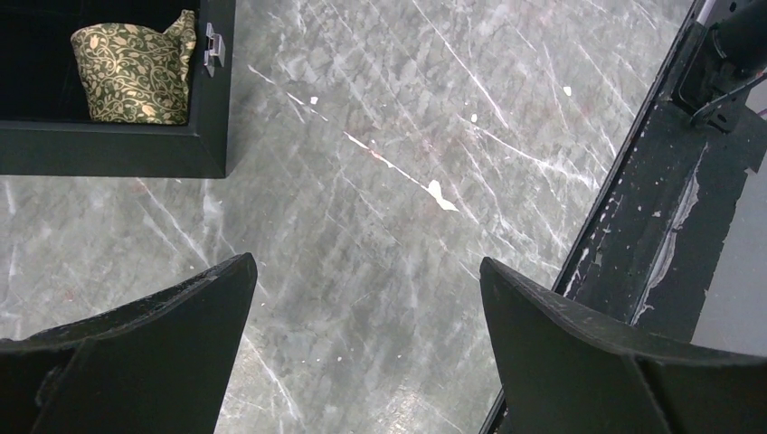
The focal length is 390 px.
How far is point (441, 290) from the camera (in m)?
0.310
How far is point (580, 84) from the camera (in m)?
0.383
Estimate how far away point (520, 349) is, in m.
0.106
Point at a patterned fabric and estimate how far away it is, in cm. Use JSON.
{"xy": [131, 58], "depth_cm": 23.0}
